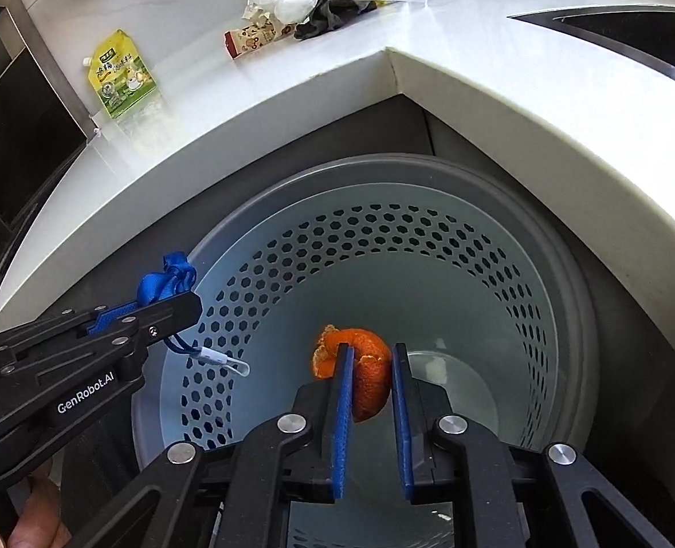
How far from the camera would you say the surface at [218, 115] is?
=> Around 0.218 m.
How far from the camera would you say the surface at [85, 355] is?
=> Around 0.101 m.
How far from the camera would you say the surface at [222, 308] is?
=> Around 0.271 m.
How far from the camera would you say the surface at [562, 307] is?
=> Around 0.125 m.
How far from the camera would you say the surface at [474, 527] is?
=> Around 0.044 m.
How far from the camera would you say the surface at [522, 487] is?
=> Around 0.057 m.
